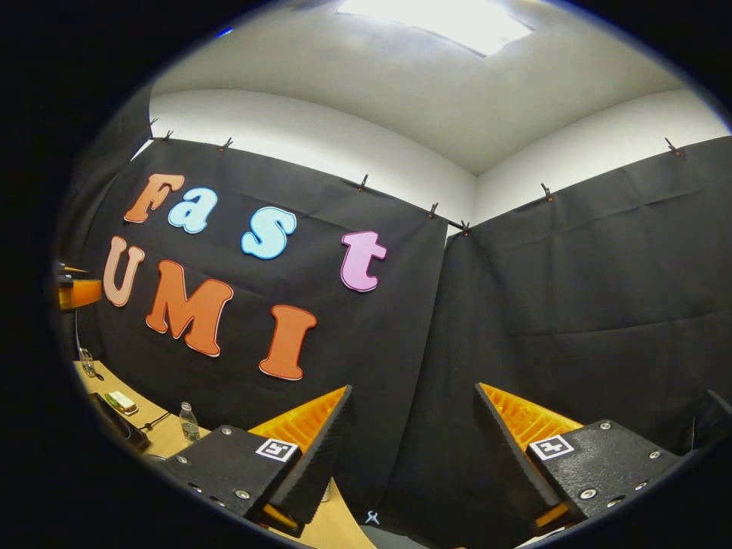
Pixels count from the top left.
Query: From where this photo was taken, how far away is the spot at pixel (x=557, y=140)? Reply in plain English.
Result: 138.9 cm, roughly.
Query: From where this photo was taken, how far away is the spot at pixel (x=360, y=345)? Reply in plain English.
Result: 87.9 cm, roughly.
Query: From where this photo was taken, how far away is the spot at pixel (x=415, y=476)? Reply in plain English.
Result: 66.2 cm, roughly.
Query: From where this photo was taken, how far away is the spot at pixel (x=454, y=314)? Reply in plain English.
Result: 90.2 cm, roughly.
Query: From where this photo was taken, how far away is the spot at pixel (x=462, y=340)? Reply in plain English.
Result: 81.9 cm, roughly.
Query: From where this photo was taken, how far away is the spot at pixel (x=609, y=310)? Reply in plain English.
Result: 38.8 cm, roughly.
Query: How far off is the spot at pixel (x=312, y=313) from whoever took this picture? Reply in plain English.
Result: Somewhere near 88.3 cm.
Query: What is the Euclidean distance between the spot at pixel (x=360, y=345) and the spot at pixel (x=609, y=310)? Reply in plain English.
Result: Close to 81.0 cm.
